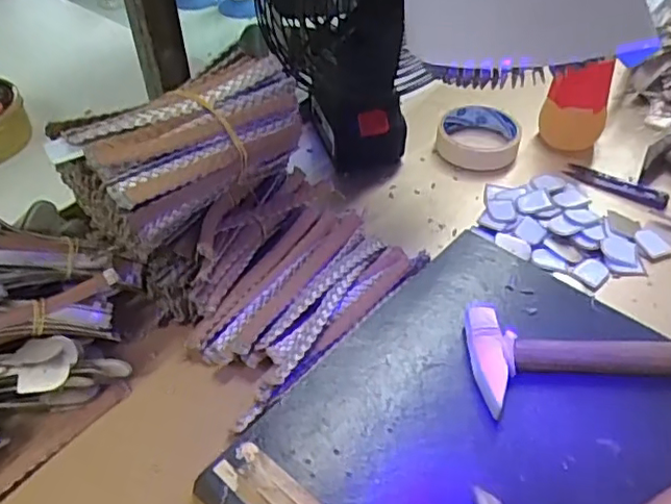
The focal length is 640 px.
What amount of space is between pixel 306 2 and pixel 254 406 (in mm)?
318

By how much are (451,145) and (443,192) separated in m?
0.055

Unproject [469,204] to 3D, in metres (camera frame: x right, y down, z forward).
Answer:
(0.129, -0.046, 0.620)

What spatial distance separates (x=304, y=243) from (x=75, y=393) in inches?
8.58

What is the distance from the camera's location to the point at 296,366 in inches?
18.23

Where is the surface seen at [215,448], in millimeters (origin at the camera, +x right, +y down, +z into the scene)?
(-82, 134, 437)

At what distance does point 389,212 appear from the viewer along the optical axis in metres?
0.607

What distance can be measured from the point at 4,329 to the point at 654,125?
670 millimetres

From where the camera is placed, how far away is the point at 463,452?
1.367 feet

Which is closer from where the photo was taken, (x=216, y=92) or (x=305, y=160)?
(x=216, y=92)

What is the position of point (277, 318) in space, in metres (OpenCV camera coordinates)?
(-0.045, 0.051, 0.495)

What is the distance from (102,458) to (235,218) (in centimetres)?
21.7

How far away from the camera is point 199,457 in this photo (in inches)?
17.11

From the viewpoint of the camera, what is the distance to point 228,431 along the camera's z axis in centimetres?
44.2

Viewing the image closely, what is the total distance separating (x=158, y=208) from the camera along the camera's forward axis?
478 mm

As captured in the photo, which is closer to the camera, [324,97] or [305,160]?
[324,97]

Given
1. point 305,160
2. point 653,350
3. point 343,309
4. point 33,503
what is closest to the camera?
point 33,503

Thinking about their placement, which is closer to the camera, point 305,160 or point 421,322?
point 421,322

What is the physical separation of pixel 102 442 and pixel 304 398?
14.3cm

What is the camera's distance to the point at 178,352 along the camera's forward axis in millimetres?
497

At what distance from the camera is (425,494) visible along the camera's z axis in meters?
0.397

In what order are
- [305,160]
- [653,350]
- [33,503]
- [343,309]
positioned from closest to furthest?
[33,503]
[653,350]
[343,309]
[305,160]

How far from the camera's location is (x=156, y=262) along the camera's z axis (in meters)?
0.512
